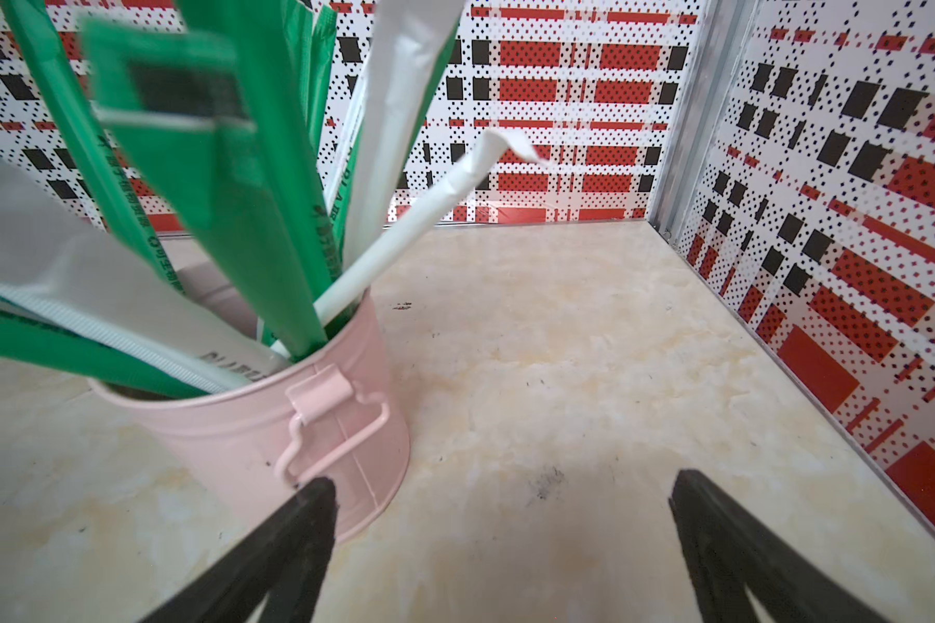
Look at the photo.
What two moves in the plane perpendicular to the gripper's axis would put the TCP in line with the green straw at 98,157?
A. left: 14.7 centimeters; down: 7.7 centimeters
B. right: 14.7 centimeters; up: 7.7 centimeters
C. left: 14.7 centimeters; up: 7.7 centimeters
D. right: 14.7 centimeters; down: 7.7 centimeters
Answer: C
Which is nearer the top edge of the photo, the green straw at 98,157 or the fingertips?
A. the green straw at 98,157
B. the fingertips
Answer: A
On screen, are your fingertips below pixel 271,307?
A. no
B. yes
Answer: B
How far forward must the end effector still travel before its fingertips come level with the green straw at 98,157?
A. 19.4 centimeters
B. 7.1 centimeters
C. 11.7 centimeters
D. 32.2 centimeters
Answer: B
